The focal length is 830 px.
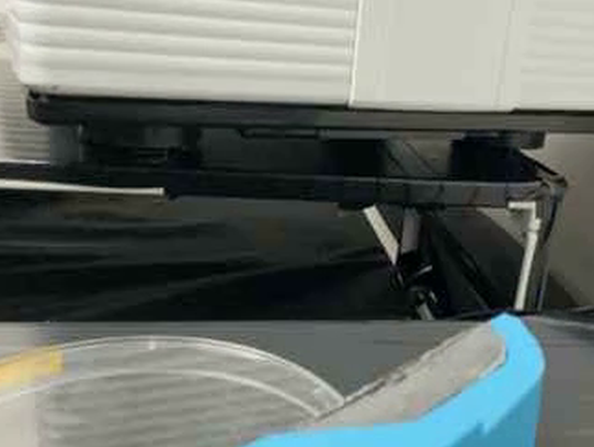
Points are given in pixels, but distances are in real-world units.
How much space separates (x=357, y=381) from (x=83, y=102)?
19.0cm

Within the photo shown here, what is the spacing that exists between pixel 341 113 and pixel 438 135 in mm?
62

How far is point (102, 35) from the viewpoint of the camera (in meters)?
0.32

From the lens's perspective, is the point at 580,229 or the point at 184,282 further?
the point at 184,282

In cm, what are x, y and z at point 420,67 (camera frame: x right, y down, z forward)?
(5.3, -6.7, 35.5)

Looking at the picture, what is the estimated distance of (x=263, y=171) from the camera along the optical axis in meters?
0.41

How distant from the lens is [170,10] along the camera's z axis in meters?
0.33

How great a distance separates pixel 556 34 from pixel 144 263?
0.44m

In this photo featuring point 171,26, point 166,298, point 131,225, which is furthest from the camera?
point 131,225

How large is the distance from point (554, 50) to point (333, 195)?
0.411 feet

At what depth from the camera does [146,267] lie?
0.71 metres

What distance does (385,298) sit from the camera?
663 mm

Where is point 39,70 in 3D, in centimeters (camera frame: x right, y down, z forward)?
(-9.4, -5.6, 32.3)

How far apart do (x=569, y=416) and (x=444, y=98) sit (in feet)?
0.65

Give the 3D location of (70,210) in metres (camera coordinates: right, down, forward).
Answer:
(-0.204, -0.011, 0.792)

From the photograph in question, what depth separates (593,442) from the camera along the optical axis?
0.19 meters

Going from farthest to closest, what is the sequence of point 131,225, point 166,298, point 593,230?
1. point 131,225
2. point 166,298
3. point 593,230

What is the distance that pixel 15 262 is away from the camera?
72.2 cm

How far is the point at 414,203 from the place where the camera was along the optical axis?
0.41 metres

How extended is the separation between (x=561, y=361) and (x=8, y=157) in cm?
28.2

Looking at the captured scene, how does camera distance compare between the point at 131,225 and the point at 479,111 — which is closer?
the point at 479,111

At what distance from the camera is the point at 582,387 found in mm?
210

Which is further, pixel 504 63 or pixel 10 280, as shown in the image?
pixel 10 280
